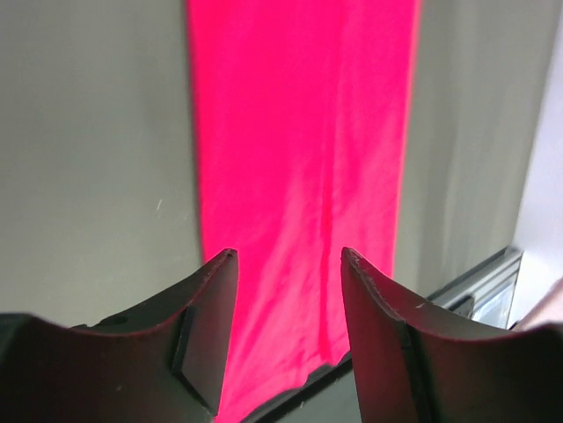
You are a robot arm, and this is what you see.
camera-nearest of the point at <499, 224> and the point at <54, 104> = The point at <54, 104>
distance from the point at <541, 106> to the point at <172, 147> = 63.2 cm
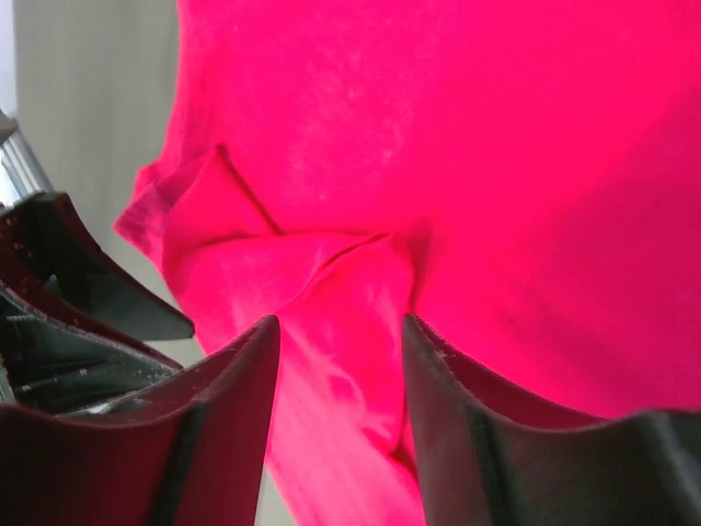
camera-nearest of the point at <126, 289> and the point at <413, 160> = The point at <413, 160>
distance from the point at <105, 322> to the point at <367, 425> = 19.2 cm
